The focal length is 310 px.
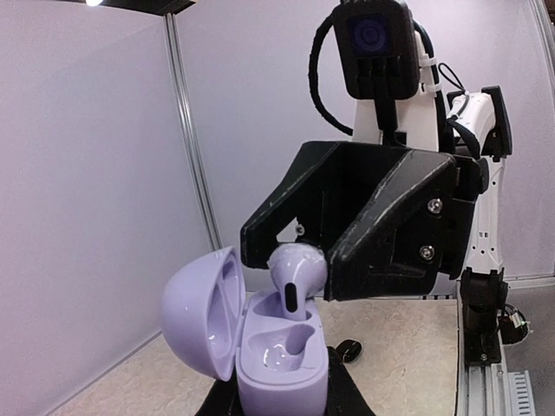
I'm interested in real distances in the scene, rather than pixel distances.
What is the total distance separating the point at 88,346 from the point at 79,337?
34mm

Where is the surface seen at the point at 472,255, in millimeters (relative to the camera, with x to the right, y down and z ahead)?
(325, 78, 440)

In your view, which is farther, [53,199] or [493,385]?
[53,199]

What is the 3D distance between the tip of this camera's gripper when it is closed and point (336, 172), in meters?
0.086

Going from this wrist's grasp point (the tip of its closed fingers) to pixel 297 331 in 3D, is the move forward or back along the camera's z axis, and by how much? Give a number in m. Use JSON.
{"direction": "back", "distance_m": 0.020}

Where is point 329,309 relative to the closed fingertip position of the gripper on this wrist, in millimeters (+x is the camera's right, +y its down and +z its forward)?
(123, 198, 626)

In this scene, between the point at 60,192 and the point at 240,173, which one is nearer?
the point at 60,192

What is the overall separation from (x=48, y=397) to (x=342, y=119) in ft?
3.148

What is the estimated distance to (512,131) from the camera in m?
0.529

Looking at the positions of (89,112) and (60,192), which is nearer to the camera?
(60,192)

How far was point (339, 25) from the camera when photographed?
0.392 feet

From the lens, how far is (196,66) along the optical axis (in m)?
0.864

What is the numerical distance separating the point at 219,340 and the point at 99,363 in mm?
756

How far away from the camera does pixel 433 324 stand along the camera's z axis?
559 mm

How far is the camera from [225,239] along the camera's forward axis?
1003 millimetres

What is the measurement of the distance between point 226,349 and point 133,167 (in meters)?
0.798

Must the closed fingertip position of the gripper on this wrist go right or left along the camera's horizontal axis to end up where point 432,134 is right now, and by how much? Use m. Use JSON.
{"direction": "right", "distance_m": 0.078}

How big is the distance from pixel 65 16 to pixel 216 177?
2.166 feet

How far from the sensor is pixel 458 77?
21.89 inches

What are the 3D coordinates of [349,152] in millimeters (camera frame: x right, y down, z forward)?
(34, -27, 143)

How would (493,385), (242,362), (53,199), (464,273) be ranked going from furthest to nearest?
(53,199)
(464,273)
(493,385)
(242,362)

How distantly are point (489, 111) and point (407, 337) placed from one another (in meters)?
0.446

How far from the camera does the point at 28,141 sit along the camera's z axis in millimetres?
493

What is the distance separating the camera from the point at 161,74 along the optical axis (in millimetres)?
845

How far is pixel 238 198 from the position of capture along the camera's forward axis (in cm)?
92.7

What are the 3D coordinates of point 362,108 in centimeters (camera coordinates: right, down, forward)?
(4.6, -5.5, 15.8)

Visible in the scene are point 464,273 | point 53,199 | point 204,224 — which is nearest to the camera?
point 464,273
